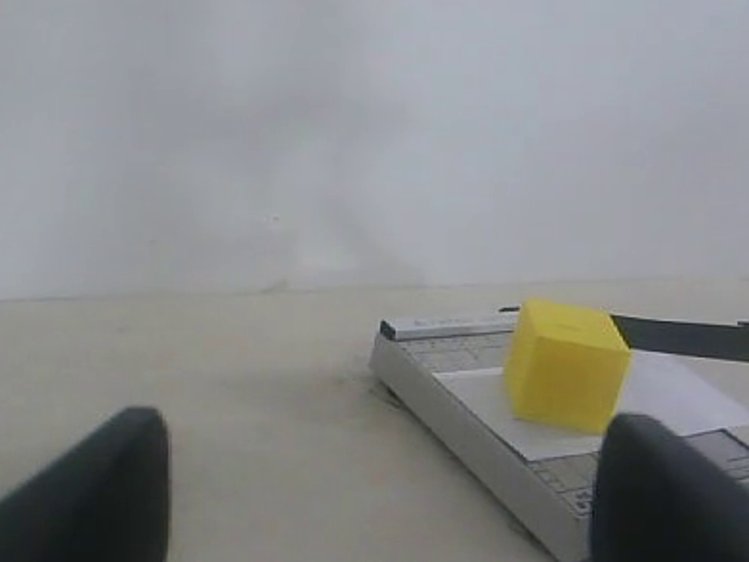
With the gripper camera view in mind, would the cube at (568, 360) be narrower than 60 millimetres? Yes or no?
no

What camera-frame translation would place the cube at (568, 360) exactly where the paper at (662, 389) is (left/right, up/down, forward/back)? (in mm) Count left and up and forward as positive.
(-87, -32, 105)

